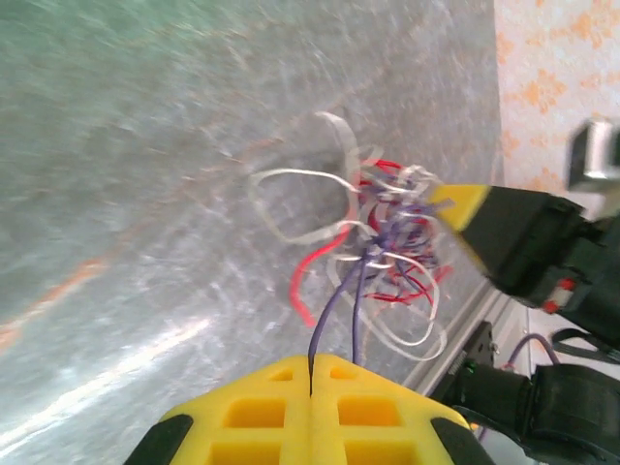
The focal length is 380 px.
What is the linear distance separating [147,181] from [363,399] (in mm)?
125

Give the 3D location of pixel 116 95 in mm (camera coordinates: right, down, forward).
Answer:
(-72, -53, 145)

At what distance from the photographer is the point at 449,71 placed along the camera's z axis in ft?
1.242

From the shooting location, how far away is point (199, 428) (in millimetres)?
60

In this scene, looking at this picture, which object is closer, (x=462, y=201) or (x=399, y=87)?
(x=462, y=201)

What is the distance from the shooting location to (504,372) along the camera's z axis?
391 millimetres

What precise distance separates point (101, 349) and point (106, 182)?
0.064 m

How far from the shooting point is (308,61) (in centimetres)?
22.4

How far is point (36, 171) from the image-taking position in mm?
127

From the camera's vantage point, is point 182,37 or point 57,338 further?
point 182,37

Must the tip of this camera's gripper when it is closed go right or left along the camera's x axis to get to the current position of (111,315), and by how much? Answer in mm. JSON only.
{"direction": "left", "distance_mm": 76}

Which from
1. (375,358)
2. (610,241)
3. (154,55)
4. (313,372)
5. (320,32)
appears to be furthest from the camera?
(375,358)

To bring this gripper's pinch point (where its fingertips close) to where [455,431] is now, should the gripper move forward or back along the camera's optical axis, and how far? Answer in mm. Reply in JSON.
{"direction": "back", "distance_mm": 34}

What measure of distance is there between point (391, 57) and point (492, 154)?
26.5 cm

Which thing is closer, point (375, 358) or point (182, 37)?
point (182, 37)

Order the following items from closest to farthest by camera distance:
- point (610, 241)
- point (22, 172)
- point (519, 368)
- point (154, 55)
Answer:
point (22, 172) < point (154, 55) < point (610, 241) < point (519, 368)

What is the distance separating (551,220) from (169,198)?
0.716ft

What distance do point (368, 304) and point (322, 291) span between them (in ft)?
0.186

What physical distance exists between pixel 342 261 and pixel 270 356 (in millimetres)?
80

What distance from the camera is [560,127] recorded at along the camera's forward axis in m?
0.544

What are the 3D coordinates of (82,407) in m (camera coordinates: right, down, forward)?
(-0.083, 0.065, 0.140)

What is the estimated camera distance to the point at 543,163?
57.2cm

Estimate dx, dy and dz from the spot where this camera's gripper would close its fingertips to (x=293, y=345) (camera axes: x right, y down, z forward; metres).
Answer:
(-0.008, 0.031, 0.130)

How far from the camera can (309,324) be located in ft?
0.766

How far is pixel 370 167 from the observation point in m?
0.274

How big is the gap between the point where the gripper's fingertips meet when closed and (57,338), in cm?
9.7

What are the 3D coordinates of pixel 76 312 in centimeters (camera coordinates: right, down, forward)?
(-8.3, 2.9, 13.8)
